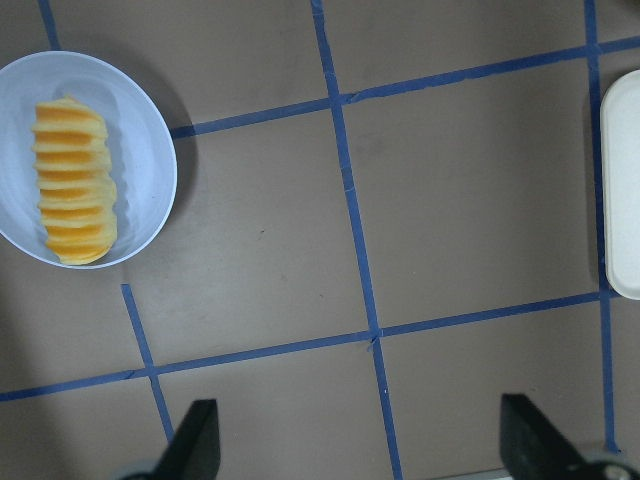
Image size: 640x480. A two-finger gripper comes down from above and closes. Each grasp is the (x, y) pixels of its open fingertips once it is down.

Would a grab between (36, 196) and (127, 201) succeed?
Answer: Yes

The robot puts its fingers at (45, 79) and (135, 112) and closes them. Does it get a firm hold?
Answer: No

